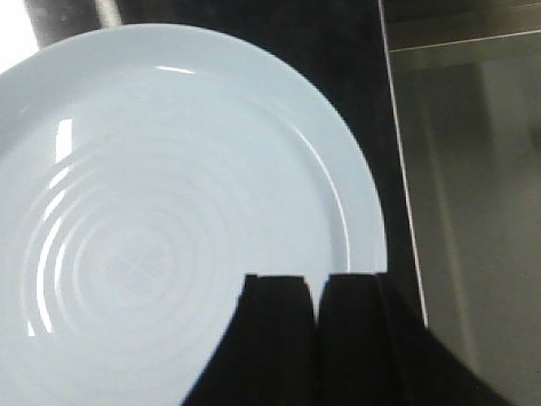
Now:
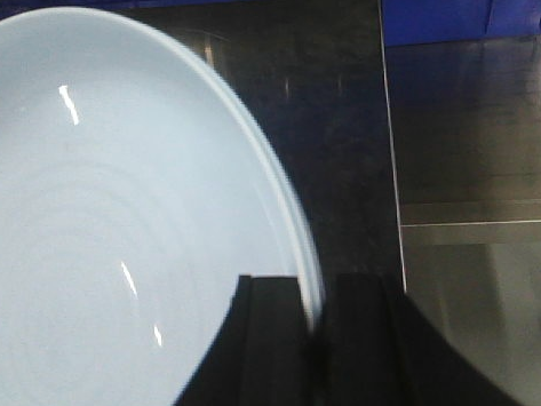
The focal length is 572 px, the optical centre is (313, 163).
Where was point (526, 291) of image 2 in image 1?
[517, 99]
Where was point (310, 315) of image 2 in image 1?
on the gripper
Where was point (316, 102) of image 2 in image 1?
out of view
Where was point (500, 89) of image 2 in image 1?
out of view
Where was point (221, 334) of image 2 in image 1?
on the gripper
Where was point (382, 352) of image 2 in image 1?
on the gripper
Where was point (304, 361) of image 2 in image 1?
on the gripper
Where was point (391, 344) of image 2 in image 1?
on the gripper
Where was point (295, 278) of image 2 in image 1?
on the gripper
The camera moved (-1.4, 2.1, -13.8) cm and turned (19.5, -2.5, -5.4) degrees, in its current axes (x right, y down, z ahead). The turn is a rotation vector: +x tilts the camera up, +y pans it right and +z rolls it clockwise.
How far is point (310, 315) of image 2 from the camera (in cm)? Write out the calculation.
Match in image 1: it moves with the camera, so can't triangulate
Depth ≈ 10.3 cm
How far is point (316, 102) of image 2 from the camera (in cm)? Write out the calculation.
Match in image 1: out of view, so can't triangulate
Depth ≈ 43.2 cm
